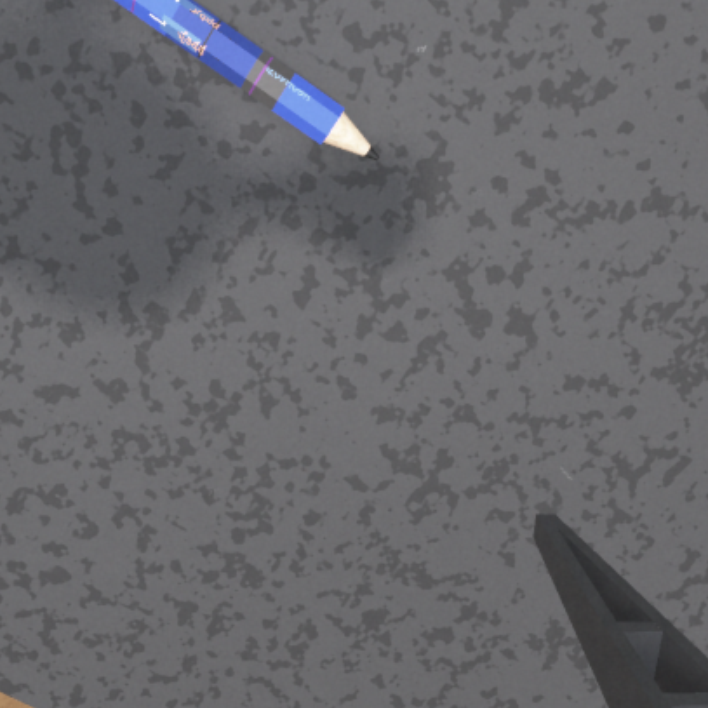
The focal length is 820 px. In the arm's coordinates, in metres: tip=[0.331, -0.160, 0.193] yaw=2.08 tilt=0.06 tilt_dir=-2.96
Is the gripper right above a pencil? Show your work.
Pencil: pixel (188, 25)
Spot straight below the gripper: (254, 335)
Error right in the image ≈ -0.013 m
Error up in the image ≈ 0.079 m
Image right, in the arm's axes = (cos(yaw), sin(yaw)) = (cos(2.08), sin(2.08)) = (-0.487, 0.873)
Image up, in the arm's axes = (-sin(yaw), cos(yaw)) = (-0.873, -0.487)
Move = error right × image right + error up × image up = -0.013 × (-0.487, 0.873) + 0.079 × (-0.873, -0.487) = (-0.063, -0.050) m
New position = tip + move = (0.331, -0.160) + (-0.063, -0.050) = (0.268, -0.210) m
Distance to move = √((-0.063)² + (-0.050)²) = 0.080 m
Lined up (within 0.02 m)? 0.080 ≥ 0.02, so no
